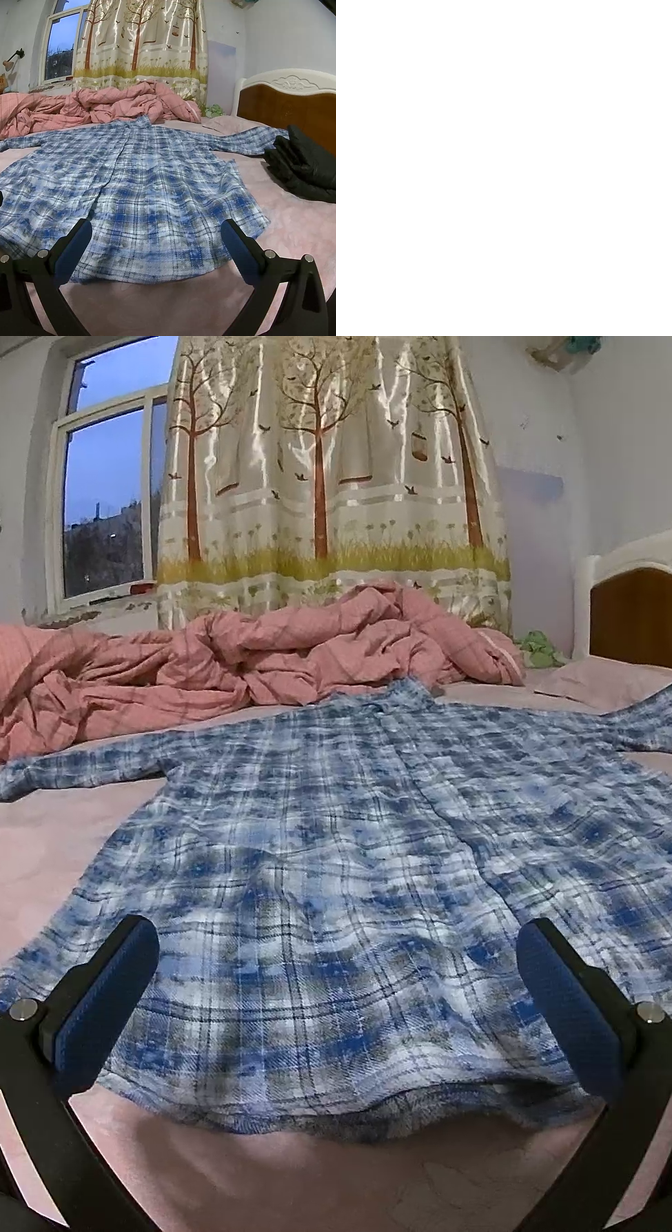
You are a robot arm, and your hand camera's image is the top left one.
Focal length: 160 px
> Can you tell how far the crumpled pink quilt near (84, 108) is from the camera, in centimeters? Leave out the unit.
80.1
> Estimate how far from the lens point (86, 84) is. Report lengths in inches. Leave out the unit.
44.8
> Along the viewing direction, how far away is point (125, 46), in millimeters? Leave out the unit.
1071
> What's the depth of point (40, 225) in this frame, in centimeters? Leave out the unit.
14.7
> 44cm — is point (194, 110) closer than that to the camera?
nope
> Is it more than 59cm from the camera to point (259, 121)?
yep
